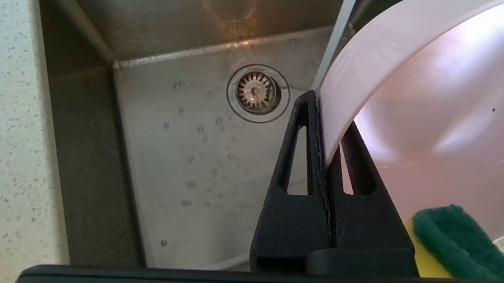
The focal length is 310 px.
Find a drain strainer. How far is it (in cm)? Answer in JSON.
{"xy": [258, 86], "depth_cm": 58.4}
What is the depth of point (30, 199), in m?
0.270
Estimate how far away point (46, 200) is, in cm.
27.3
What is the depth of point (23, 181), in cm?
27.3
